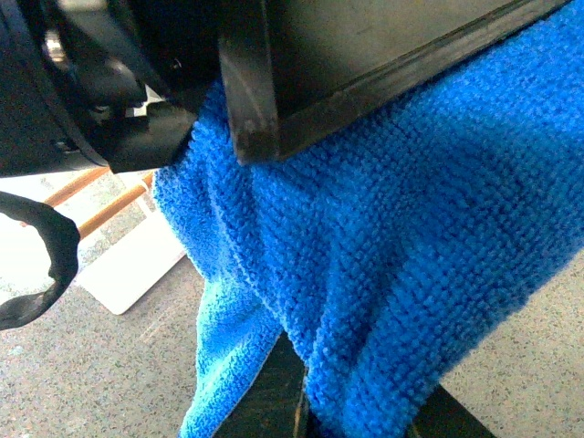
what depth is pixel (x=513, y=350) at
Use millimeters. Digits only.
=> 308
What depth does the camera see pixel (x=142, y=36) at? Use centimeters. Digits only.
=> 6.1
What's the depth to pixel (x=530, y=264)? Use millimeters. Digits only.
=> 59
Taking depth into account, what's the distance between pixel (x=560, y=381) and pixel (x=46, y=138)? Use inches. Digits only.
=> 14.4
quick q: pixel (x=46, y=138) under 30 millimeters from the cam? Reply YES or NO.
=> NO
